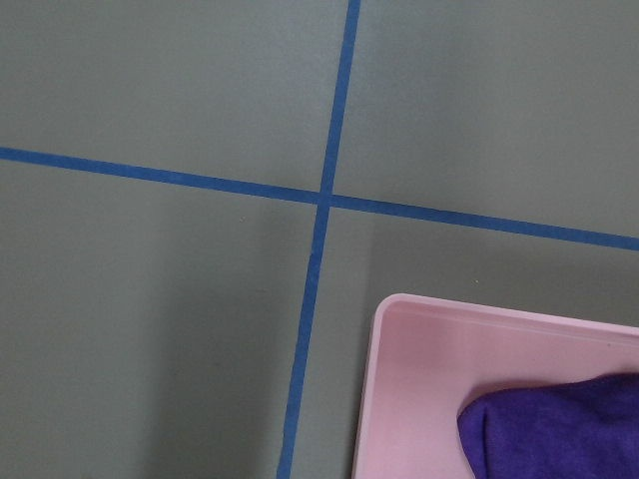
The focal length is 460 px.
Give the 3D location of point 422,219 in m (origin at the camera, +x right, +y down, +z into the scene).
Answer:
(0.081, -0.015, 0.366)

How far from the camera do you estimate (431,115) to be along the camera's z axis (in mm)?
376

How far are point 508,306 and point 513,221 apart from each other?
0.068 metres

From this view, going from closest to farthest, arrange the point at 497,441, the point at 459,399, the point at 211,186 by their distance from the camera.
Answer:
the point at 497,441, the point at 459,399, the point at 211,186

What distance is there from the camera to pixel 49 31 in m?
0.388

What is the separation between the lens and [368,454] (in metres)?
0.343

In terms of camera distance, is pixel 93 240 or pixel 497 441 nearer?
pixel 497 441

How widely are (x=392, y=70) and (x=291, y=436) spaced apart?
11.87 inches

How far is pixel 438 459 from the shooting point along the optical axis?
1.121 ft

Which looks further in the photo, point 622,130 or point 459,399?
point 622,130

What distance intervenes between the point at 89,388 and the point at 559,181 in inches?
15.83

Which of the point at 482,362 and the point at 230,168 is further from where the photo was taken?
the point at 230,168

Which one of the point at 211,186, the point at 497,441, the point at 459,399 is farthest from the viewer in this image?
the point at 211,186

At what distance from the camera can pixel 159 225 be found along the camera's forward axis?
367mm

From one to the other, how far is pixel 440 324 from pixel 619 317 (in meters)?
0.139

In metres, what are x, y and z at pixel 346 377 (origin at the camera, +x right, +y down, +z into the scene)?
(0.020, 0.107, 0.353)

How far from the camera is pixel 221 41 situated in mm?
385

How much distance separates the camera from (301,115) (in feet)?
1.237

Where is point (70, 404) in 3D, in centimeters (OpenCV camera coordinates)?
(-19.1, 12.7, 35.2)

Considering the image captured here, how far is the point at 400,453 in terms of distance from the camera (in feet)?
1.124

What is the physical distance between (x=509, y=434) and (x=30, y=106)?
17.72 inches

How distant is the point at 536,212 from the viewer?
366 millimetres

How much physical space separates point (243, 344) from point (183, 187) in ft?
0.440
